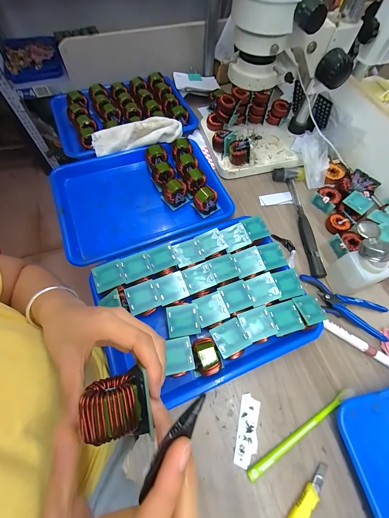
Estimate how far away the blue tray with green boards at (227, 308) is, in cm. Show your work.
Edges: (166, 374), (326, 314)
Actual size ≈ 28.1 cm
Apparent size = √((326 − 166)² + (374 − 314)²) = 171 px
Focal length ≈ 230 px
Depth = focal length × actual size ÷ apparent size = 230 × 28.1 ÷ 171 = 37.8 cm
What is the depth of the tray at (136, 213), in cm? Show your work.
Edges: (59, 224), (219, 179)
Actual size ≈ 34.2 cm
Apparent size = √((219 − 59)² + (224 − 179)²) = 166 px
Depth = focal length × actual size ÷ apparent size = 230 × 34.2 ÷ 166 = 47.4 cm
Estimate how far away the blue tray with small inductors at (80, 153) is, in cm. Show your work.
Edges: (57, 130), (184, 99)
Actual size ≈ 32.8 cm
Apparent size = √((184 − 57)² + (130 − 99)²) = 131 px
Depth = focal length × actual size ÷ apparent size = 230 × 32.8 ÷ 131 = 57.6 cm
